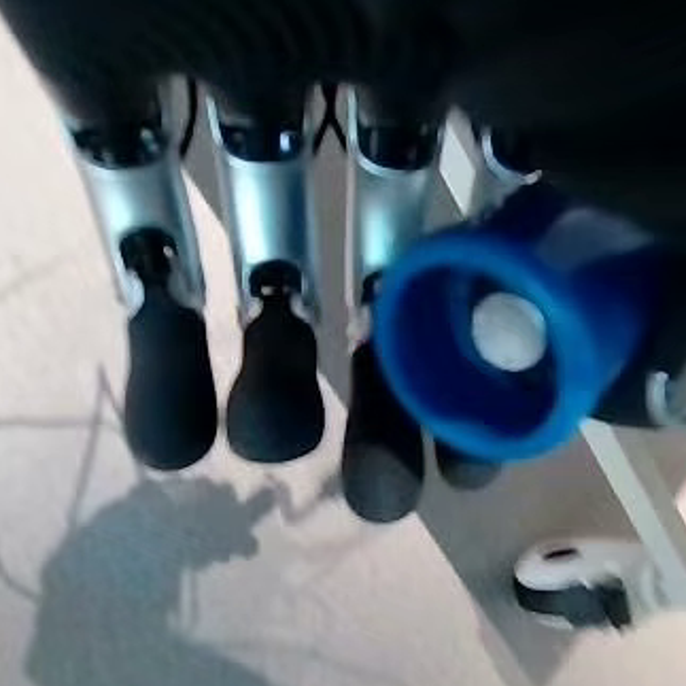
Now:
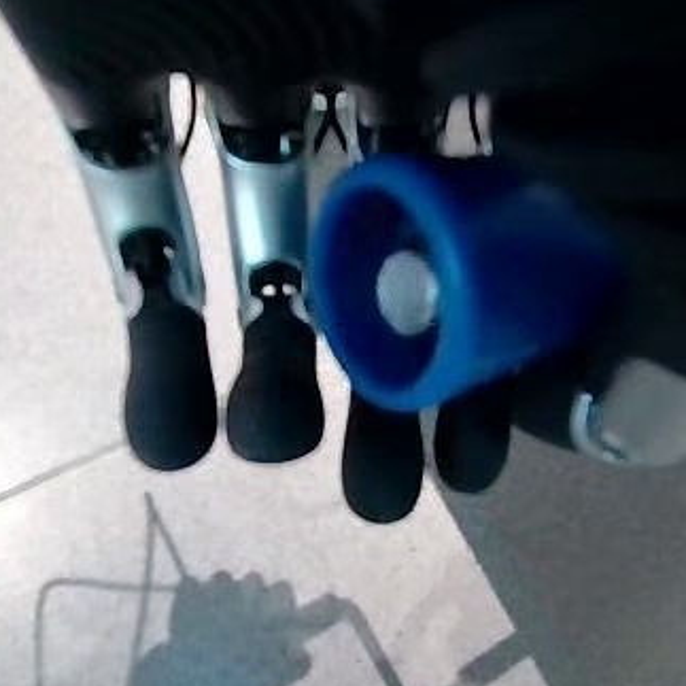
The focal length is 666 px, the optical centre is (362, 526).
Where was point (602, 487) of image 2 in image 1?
hidden
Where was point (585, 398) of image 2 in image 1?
on the gripper
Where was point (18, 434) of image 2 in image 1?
out of view
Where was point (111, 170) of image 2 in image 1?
on the gripper
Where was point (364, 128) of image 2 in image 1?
on the gripper
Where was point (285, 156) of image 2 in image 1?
on the gripper
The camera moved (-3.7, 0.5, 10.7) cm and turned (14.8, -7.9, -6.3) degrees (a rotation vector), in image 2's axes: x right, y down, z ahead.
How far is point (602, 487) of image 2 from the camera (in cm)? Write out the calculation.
In image 1: hidden, so can't triangulate
Estimated depth ≈ 67.9 cm
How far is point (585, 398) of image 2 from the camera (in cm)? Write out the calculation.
In image 1: it moves with the camera, so can't triangulate
Estimated depth ≈ 9.4 cm
